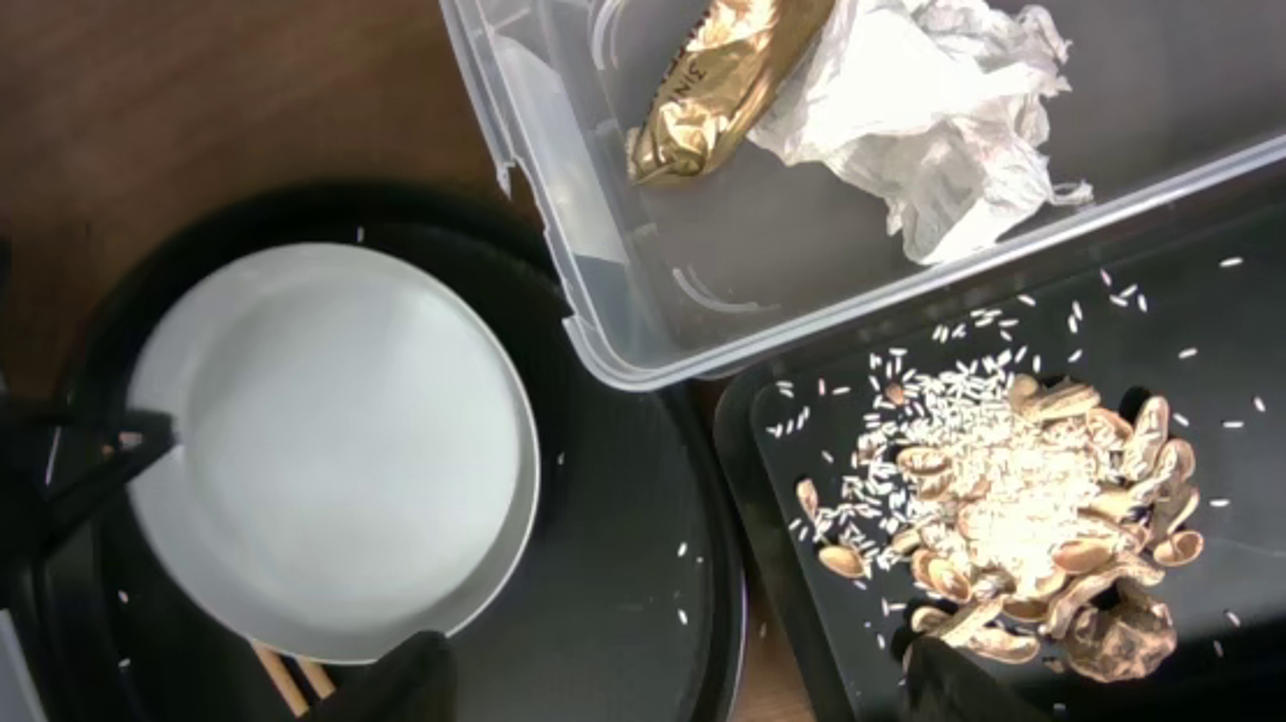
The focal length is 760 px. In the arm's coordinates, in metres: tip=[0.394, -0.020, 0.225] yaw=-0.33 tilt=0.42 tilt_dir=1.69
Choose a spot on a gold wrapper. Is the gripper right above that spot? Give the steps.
Gold wrapper: pixel (739, 54)
Spot straight below the gripper: (781, 454)
Gap right in the picture ≈ -0.015 m
Gap up in the picture ≈ 0.155 m
Picture right, in the arm's axes = (cos(yaw), sin(yaw)) = (cos(-0.33), sin(-0.33)) = (0.946, -0.324)
Picture up, in the arm's axes = (-sin(yaw), cos(yaw)) = (0.324, 0.946)
Move = gap right × picture right + gap up × picture up = -0.015 × (0.946, -0.324) + 0.155 × (0.324, 0.946) = (0.036, 0.151) m
Target = tip + move = (0.394, -0.020) + (0.036, 0.151) = (0.430, 0.131) m
Length of the move = √(0.036² + 0.151²) = 0.155 m
Lined up (within 0.02 m)? 0.155 ≥ 0.02, so no
